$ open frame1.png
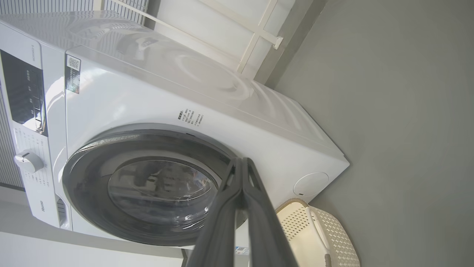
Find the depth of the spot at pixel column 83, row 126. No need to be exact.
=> 0.36 m.
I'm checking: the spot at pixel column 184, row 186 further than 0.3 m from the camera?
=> Yes.
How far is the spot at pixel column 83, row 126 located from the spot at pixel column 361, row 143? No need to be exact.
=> 0.69 m.
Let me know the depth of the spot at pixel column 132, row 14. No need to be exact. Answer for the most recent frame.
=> 1.05 m.
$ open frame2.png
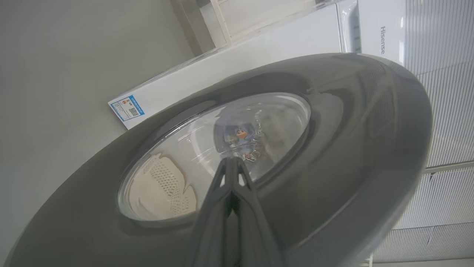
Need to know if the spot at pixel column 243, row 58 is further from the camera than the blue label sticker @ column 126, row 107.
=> No.
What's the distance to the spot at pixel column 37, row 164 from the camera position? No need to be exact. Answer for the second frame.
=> 0.42 m.
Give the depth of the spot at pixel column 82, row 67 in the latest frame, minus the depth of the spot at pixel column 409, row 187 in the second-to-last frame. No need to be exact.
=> 0.20 m.
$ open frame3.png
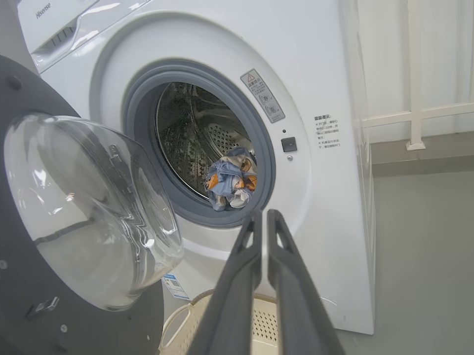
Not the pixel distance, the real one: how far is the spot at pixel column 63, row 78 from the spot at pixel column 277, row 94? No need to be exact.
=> 0.43 m.
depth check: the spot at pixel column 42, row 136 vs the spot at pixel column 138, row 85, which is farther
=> The spot at pixel column 138, row 85.
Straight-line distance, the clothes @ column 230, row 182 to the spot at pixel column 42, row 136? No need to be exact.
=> 0.31 m.
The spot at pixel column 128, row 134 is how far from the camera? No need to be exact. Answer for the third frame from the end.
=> 0.35 m.
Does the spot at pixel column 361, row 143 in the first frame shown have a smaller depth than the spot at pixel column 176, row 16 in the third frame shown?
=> No.
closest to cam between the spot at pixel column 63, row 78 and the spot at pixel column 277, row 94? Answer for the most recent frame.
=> The spot at pixel column 277, row 94.
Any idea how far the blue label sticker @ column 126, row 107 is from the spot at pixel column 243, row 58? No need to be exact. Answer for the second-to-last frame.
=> 0.38 m.
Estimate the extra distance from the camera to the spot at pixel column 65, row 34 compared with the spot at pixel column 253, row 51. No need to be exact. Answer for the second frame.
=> 0.15 m.
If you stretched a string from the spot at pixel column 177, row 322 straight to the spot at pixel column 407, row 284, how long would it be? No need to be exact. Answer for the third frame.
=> 0.57 m.
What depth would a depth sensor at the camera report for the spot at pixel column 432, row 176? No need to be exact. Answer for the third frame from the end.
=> 0.36 m.
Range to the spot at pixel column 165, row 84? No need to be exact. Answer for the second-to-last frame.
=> 0.48 m.
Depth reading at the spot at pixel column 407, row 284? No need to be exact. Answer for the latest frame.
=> 0.56 m.
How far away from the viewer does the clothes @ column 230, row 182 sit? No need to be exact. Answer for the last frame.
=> 0.52 m.
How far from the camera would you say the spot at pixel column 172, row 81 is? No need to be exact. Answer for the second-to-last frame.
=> 0.48 m.
